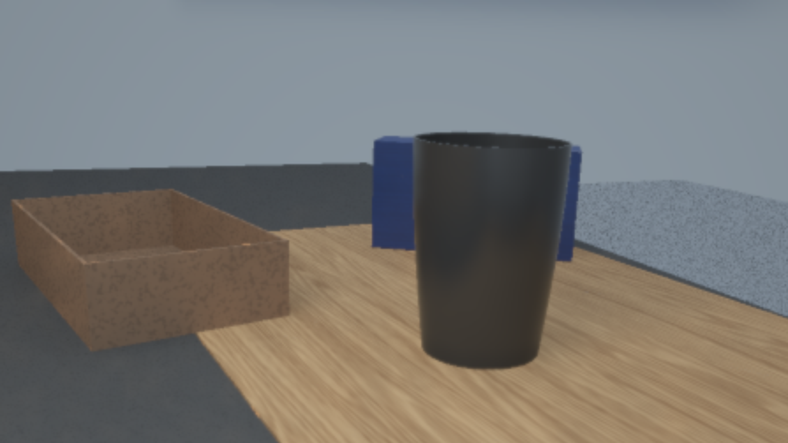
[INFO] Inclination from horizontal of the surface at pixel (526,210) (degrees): 87
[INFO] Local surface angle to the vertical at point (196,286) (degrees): 0
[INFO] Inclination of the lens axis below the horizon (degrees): 12
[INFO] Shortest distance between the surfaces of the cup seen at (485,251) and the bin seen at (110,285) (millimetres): 84
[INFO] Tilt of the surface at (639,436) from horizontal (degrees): 0
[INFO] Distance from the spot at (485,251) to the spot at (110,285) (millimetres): 197
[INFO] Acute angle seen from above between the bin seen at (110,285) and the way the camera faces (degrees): 35
